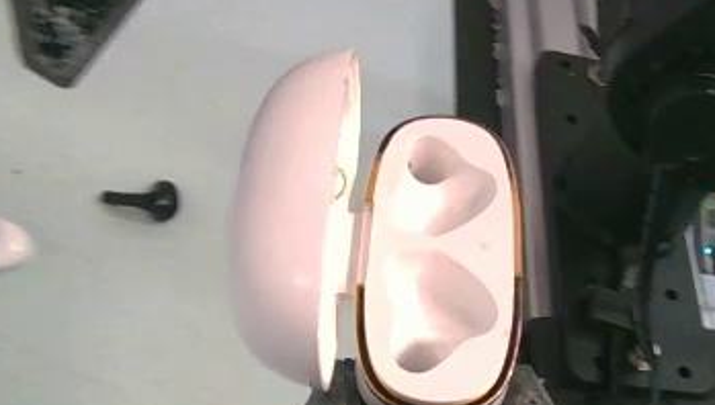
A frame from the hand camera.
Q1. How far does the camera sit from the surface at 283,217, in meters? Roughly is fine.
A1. 0.11 m

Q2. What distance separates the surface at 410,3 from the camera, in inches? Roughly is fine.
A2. 20 in

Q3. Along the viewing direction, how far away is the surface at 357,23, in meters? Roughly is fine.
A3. 0.48 m

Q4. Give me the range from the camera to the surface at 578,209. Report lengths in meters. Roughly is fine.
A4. 0.40 m

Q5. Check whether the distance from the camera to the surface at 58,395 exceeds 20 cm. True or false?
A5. true

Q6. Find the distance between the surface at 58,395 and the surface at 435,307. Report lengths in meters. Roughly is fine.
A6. 0.25 m

